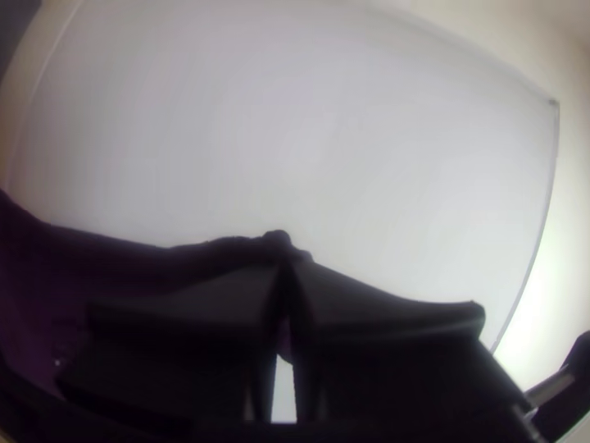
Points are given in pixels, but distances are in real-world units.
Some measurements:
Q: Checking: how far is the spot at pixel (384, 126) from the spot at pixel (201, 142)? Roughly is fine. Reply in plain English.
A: They're about 44 centimeters apart.
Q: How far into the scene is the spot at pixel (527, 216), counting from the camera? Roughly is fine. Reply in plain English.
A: Close to 59 centimeters.
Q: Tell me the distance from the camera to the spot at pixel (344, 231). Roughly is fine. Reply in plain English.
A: Maybe 62 centimeters.
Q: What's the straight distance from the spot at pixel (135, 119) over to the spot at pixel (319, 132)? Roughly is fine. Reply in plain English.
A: Straight line: 48 centimeters.
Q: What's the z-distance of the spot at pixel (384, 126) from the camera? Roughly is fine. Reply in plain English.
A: It's about 62 centimeters away.
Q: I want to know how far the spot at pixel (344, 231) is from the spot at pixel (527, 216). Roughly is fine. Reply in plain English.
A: Around 54 centimeters.
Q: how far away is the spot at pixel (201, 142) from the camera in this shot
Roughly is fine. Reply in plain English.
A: I'd estimate 62 centimeters.
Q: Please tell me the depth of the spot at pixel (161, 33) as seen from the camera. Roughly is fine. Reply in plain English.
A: The depth is 60 centimeters.
